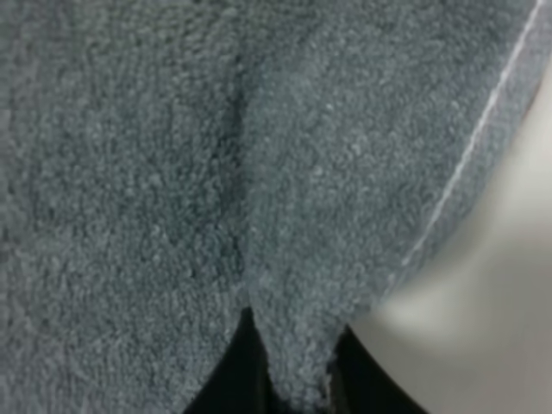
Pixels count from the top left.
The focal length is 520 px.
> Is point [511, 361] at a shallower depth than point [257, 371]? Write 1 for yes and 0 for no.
0
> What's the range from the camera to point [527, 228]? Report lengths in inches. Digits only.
4.7
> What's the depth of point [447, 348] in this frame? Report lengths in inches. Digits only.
4.9
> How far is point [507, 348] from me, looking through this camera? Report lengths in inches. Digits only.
4.9
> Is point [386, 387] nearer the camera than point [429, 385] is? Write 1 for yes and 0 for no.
1
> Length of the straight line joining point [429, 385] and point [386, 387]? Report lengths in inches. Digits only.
1.9
